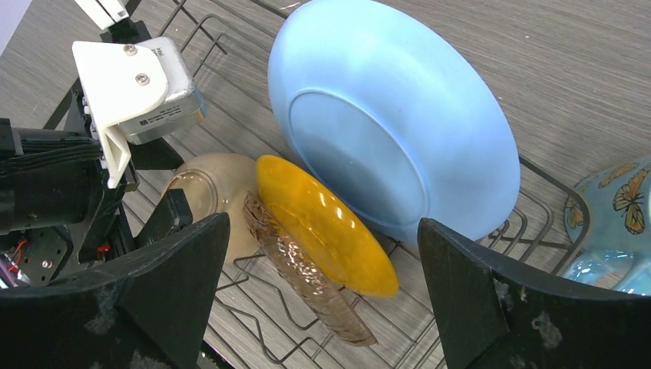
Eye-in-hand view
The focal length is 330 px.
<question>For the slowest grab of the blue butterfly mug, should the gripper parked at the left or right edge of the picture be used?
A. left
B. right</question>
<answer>A</answer>
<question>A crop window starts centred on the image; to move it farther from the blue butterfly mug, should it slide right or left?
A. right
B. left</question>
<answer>B</answer>
